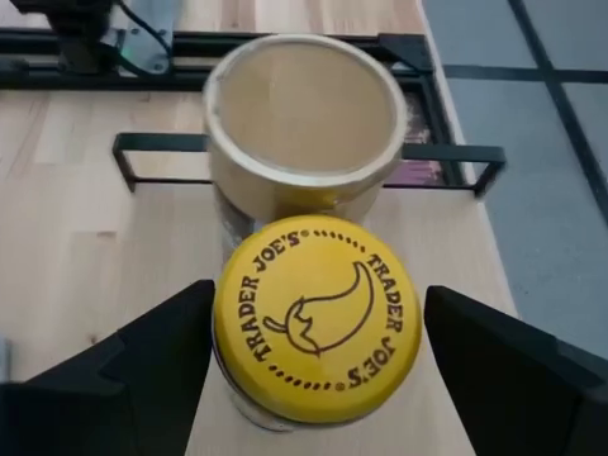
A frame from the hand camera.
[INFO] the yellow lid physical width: 45 mm
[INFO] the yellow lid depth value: 89 mm
